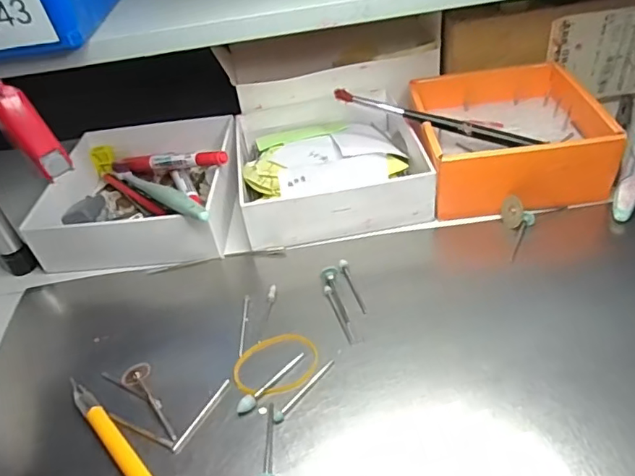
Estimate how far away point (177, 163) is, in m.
0.40
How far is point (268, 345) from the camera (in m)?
0.29
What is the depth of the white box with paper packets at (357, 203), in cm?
40.1
